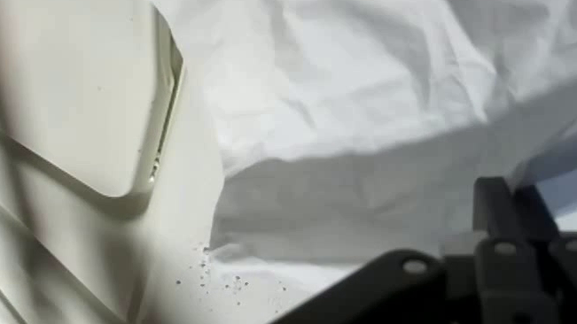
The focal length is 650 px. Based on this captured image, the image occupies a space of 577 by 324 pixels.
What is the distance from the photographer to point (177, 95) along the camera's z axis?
0.28 meters

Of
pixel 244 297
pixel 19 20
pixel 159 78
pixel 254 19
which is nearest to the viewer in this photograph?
pixel 254 19

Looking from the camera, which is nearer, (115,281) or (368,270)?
(368,270)

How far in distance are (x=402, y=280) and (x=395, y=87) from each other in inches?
3.90

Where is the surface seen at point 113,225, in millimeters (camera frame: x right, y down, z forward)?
(-88, 32, 357)

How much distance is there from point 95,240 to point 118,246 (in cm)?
2.0

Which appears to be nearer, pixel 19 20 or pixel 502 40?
pixel 502 40

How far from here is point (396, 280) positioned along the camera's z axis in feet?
0.37

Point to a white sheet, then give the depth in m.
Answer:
(424, 65), 0.194 m

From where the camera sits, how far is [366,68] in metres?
0.20

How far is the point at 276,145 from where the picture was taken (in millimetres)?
226

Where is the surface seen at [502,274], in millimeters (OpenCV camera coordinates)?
(38, 21, 114)

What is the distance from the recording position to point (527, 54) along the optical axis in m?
0.18

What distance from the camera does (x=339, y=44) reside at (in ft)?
0.68

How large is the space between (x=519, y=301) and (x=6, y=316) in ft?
1.47

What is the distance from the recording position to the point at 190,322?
376 mm

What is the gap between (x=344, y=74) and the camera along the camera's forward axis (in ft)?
0.68
